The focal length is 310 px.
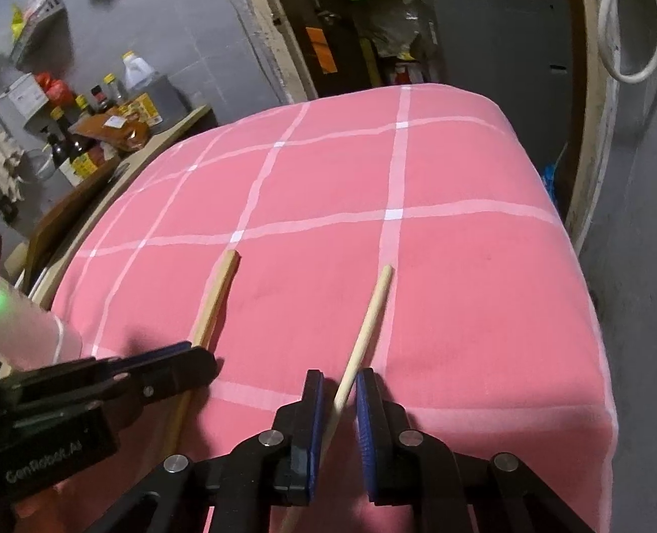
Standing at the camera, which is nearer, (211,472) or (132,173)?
(211,472)

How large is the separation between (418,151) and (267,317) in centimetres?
14.4

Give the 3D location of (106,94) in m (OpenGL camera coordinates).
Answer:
(-0.652, 0.533, -0.636)

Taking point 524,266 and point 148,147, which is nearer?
point 524,266

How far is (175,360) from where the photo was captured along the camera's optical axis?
0.127 m

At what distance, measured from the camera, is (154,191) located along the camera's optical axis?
308mm

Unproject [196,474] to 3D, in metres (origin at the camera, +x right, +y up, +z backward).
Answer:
(-0.037, -0.055, -0.064)

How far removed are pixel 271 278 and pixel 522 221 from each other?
138 millimetres

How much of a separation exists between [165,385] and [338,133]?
0.727ft

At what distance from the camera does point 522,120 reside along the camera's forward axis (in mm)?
820

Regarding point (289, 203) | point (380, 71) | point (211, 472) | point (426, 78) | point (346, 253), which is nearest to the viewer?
point (211, 472)

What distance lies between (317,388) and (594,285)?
0.994 meters

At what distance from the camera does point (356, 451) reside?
0.100 meters

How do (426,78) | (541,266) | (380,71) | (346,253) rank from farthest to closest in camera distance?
(380,71)
(426,78)
(346,253)
(541,266)

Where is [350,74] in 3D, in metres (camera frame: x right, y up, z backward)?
(0.094, 0.883, -1.213)

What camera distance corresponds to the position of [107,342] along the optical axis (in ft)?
0.607

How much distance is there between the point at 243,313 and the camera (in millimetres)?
160

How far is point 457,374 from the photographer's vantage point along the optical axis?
105 millimetres

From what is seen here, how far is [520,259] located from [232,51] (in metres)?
0.733

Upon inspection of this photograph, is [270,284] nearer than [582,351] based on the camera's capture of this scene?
No

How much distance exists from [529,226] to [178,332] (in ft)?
0.669

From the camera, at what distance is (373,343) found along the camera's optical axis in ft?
0.413

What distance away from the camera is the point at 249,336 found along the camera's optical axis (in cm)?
14.8
